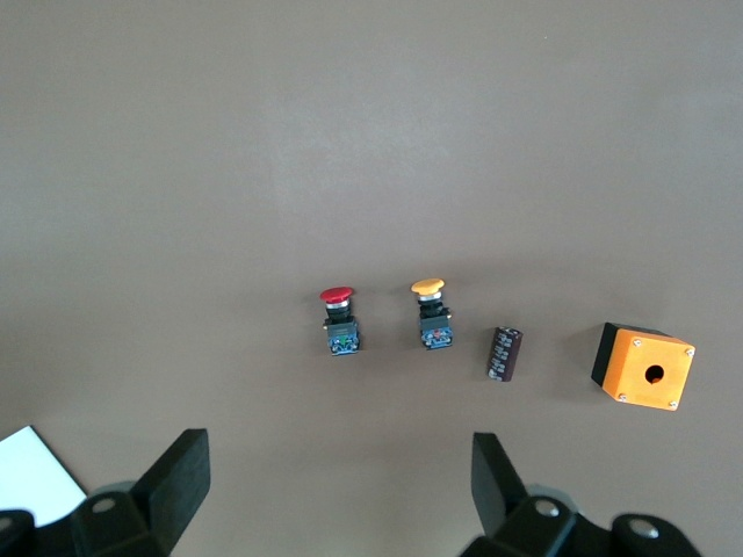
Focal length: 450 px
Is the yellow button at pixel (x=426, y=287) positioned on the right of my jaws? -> yes
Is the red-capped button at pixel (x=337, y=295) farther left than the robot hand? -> yes
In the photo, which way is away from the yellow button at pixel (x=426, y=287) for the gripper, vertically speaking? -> down
